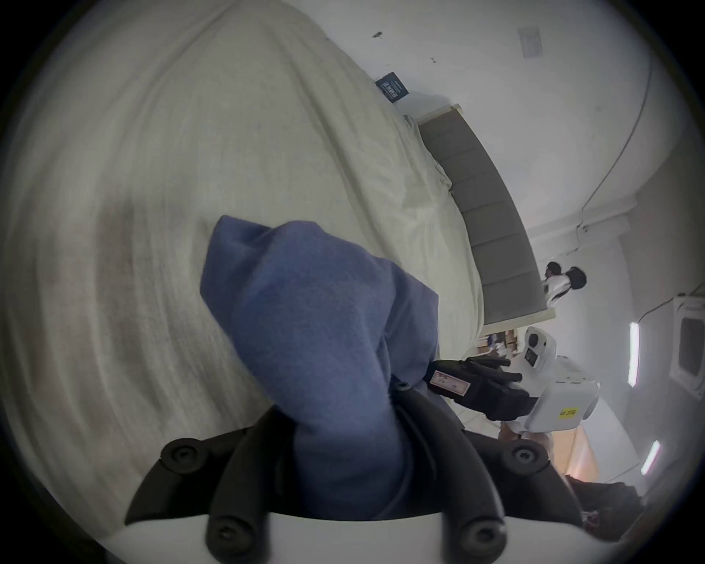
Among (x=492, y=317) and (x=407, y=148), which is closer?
(x=407, y=148)

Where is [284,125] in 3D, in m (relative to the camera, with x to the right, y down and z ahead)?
(-0.058, -0.133, 0.138)

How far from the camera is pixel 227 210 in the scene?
0.094 meters

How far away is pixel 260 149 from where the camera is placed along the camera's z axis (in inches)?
4.57

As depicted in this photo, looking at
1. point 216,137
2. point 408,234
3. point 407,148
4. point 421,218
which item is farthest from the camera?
point 407,148

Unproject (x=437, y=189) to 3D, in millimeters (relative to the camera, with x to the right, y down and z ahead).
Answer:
(288, -320, 634)

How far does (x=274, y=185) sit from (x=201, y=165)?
5.1 cm

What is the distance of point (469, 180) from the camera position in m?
0.782

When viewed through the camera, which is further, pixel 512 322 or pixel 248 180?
pixel 512 322

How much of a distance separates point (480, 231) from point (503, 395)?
2.600 feet

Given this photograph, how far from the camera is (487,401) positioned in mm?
158

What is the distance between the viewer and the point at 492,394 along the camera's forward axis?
0.156 meters

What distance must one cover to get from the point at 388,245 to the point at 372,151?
160 millimetres

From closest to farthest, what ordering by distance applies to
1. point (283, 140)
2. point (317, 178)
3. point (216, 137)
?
point (216, 137) → point (283, 140) → point (317, 178)

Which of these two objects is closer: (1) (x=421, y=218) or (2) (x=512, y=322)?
(1) (x=421, y=218)

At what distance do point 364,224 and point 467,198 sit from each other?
2.695 feet

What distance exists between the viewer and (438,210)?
56.1 cm

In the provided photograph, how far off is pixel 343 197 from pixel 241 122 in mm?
115

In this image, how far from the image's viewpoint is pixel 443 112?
0.855 m

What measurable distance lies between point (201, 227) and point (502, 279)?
2.977 ft

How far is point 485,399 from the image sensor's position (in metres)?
0.160

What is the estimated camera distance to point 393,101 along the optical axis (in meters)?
0.844

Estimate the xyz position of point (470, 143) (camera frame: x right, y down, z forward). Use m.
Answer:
(0.579, -0.685, 0.771)
